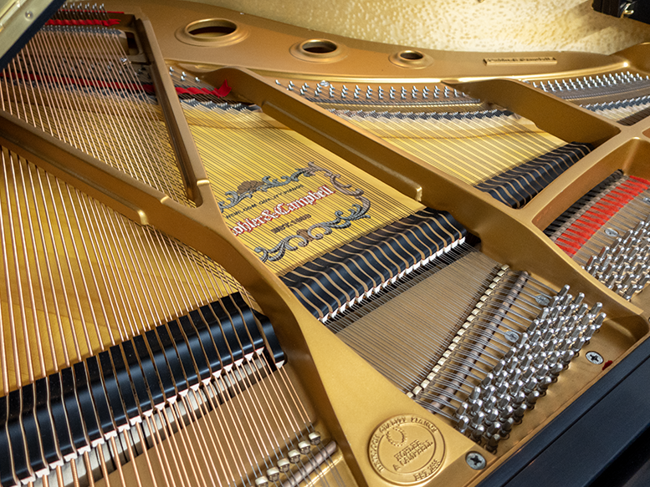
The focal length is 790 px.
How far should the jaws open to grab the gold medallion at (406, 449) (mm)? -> 68
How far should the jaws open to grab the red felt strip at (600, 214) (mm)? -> 27
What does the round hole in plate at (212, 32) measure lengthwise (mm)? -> 124
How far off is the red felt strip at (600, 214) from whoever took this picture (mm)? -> 1014
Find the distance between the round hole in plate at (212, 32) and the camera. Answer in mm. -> 1429
